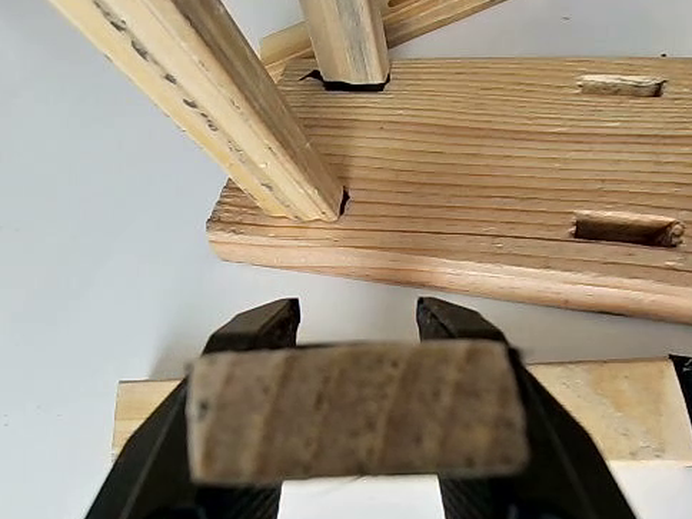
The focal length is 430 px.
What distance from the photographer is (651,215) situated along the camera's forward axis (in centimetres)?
16.7

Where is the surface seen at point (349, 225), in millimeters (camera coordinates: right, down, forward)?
(2, -15, 188)

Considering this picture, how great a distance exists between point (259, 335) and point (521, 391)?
43mm

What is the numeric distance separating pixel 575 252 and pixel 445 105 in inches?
3.85

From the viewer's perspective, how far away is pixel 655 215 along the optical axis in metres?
0.17

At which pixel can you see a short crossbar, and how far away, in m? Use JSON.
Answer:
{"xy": [359, 411], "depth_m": 0.056}

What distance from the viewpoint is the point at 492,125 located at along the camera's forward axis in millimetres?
204

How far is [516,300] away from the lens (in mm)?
177

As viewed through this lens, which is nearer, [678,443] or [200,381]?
[200,381]

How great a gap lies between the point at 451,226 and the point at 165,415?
139 mm

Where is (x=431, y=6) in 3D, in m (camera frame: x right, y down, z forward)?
(0.051, -0.151, 0.268)

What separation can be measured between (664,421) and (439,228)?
0.324ft

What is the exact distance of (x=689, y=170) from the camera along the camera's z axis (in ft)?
0.57

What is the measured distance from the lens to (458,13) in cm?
27.6

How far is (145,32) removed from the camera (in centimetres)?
11.8

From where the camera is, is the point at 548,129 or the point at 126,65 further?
the point at 548,129

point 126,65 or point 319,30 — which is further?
point 319,30

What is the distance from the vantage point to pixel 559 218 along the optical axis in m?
0.17
